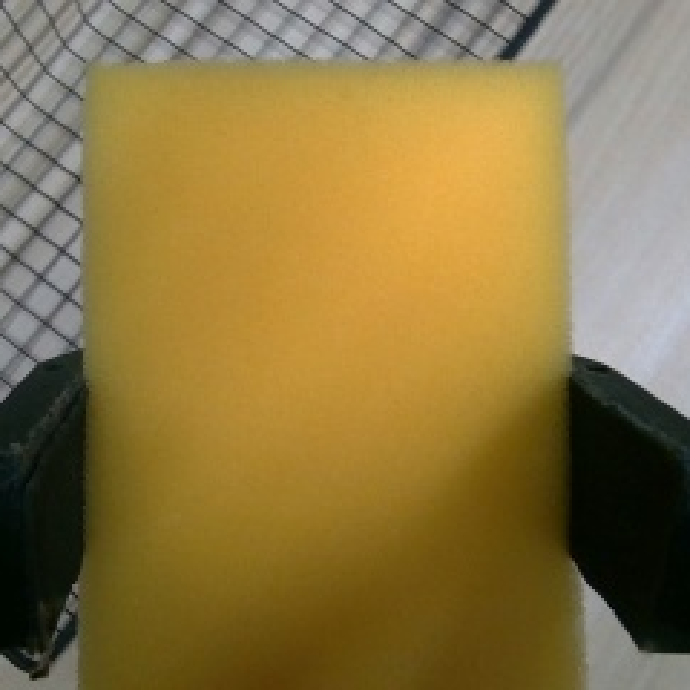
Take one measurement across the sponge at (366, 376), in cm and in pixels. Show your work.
Real size ≈ 6.5 cm
Opposite edges: (87, 376), (564, 376)
Size in the image = 564 - 87 = 477 px
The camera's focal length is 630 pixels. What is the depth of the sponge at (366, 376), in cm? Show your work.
Depth = focal length × real size / size in the image = 630 × 6.5 / 477 = 8.6 cm
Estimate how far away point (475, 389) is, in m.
0.082
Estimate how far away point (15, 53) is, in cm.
24.7
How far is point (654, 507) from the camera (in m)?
0.069
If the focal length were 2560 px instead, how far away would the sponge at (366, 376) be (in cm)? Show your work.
Depth = focal length × real size / size in the image = 2560 × 6.5 / 477 = 34.9 cm
